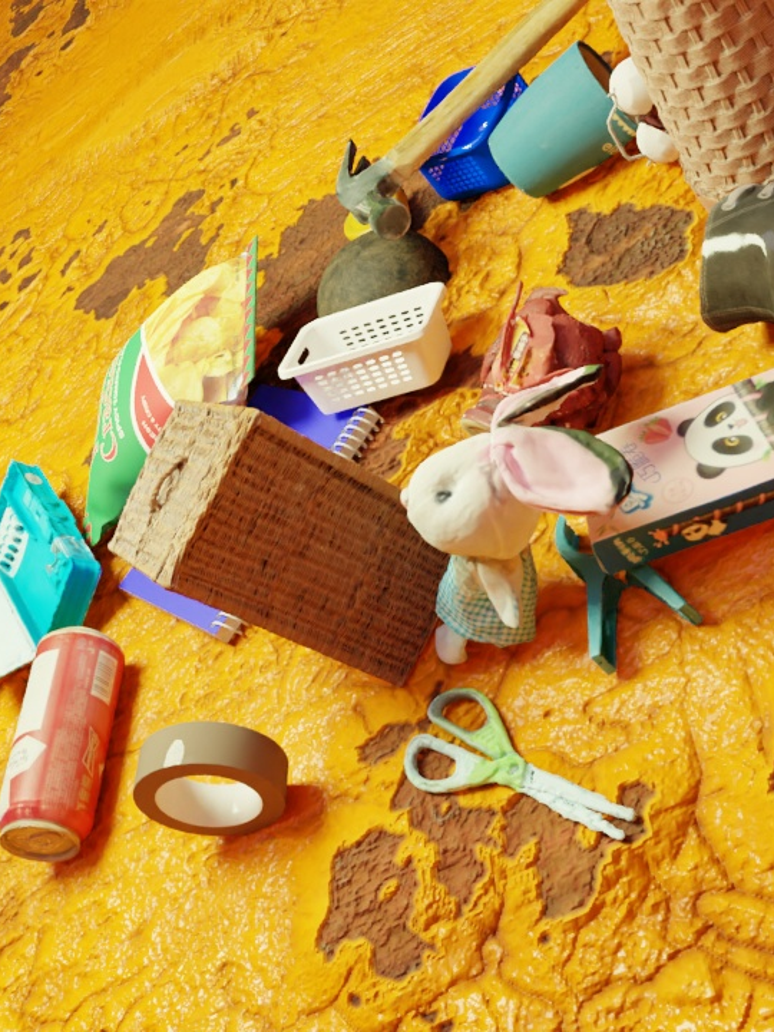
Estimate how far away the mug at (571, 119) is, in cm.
104.5
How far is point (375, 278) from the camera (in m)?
1.07
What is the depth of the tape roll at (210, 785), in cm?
82.4
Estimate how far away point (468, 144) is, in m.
1.09
